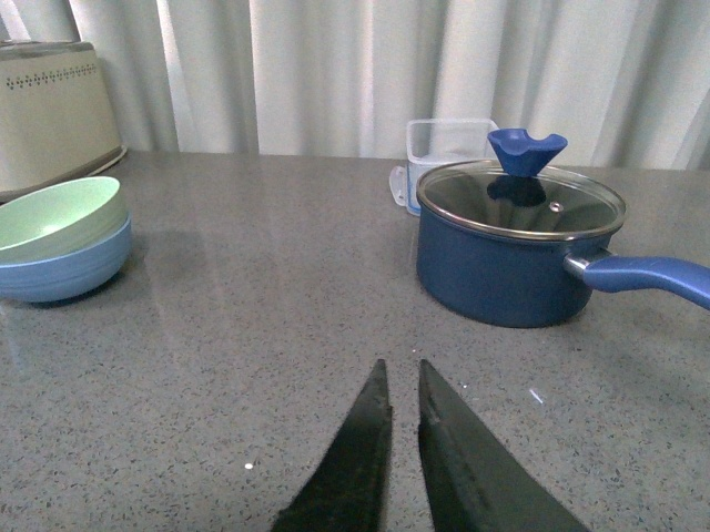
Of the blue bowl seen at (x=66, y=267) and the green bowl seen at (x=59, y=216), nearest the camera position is the blue bowl.
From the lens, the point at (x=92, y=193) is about 445 millimeters away.
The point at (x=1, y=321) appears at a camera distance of 374 millimeters.
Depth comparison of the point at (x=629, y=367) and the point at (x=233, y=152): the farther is the point at (x=233, y=152).
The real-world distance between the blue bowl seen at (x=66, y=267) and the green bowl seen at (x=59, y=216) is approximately 128 millimeters.
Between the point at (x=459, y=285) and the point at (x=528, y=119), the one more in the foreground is the point at (x=459, y=285).
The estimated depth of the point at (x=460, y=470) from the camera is 71 millimeters.
